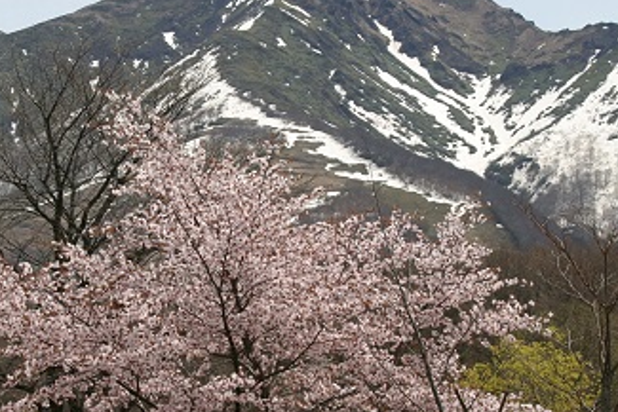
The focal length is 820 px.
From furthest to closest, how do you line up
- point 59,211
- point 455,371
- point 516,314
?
1. point 59,211
2. point 516,314
3. point 455,371

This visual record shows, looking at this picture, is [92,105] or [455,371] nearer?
[455,371]

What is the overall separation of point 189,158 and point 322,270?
2.61 metres

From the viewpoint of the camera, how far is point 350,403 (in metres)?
12.0

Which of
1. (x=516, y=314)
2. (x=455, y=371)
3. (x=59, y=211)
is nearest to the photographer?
(x=455, y=371)

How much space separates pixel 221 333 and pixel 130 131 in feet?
11.0

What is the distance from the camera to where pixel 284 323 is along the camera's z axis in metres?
11.4

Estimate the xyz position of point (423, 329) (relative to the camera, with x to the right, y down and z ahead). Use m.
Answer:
(1.91, 2.08, 13.80)

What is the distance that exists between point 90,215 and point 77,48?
3.78 meters

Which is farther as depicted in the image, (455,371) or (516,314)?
(516,314)

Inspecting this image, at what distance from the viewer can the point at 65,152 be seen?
17.1m

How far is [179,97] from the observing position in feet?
61.0

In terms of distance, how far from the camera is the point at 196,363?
41.5 ft

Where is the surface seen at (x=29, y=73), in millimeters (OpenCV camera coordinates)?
(-6227, -2961, 18217)

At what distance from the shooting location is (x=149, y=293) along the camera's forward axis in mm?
11908

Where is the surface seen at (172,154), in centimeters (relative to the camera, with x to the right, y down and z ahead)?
(-200, -74, 1194)

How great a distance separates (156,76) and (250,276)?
987cm

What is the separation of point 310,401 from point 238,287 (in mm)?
2008

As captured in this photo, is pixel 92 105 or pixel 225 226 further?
pixel 92 105

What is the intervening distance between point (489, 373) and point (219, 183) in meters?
20.4

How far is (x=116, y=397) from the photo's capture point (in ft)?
37.1

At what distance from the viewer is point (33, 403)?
38.6ft

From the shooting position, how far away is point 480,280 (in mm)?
13581
